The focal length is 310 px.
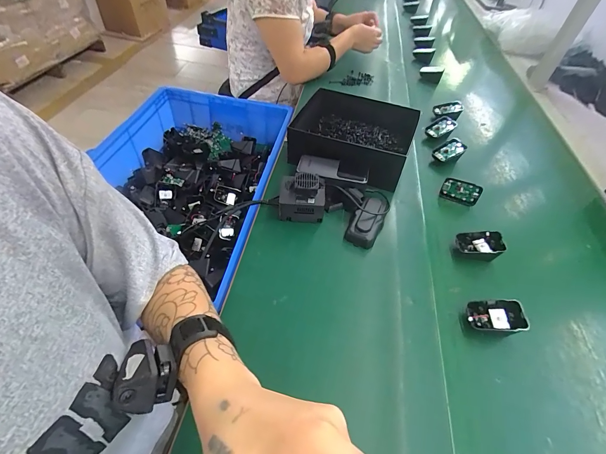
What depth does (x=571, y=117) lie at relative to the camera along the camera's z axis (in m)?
1.001

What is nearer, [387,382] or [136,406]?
[136,406]

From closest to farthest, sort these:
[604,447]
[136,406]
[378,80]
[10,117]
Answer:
[10,117] < [136,406] < [604,447] < [378,80]

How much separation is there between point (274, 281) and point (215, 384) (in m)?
0.255

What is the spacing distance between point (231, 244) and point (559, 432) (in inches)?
23.00

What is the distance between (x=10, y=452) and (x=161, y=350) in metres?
0.107

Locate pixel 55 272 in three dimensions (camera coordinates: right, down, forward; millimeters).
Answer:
(-158, 29, 197)

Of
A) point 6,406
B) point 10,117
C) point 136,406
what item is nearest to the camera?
point 6,406

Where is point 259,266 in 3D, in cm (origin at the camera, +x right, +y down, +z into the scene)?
(-6.9, 6.2, 48.4)

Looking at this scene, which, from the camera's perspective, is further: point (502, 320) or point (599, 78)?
point (599, 78)

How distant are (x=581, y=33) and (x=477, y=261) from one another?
3.843ft

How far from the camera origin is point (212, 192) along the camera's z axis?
748 millimetres

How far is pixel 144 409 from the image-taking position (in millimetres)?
234

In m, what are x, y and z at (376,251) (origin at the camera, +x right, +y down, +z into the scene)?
(0.122, 0.040, 0.513)

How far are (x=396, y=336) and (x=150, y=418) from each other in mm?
306

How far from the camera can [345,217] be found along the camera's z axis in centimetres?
56.5

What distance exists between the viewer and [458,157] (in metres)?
0.685

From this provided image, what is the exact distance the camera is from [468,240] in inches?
20.61

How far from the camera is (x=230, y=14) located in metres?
0.896

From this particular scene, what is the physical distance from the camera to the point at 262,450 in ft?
0.551

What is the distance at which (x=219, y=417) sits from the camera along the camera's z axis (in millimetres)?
193

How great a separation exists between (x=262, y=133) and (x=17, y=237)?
2.673 ft
